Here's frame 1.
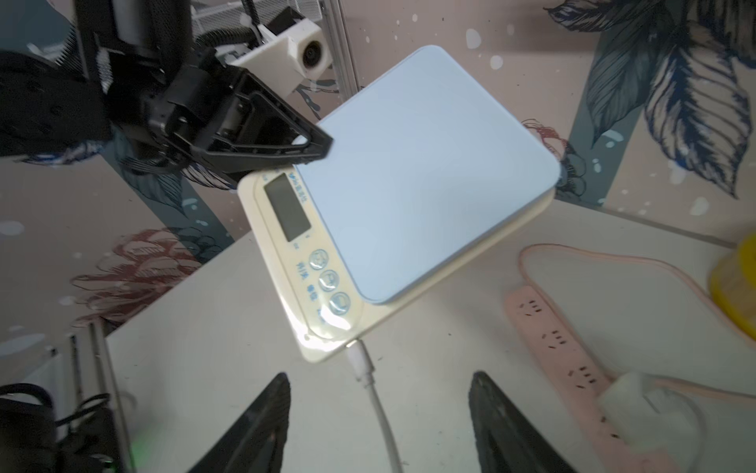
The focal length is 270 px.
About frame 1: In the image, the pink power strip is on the right.
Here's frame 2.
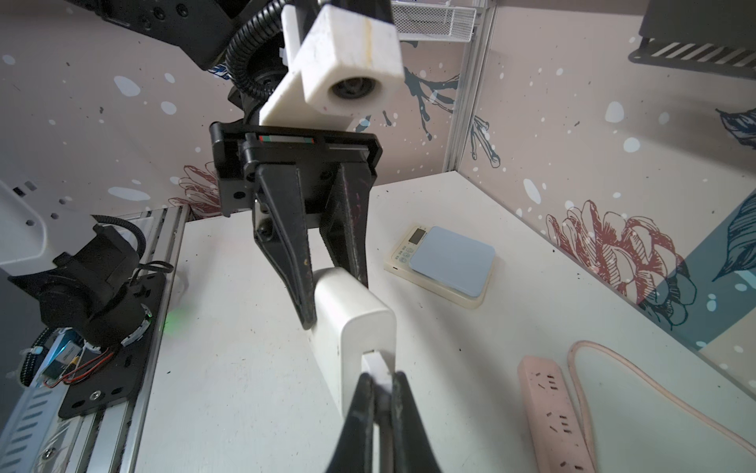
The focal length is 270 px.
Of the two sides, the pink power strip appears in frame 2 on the right.
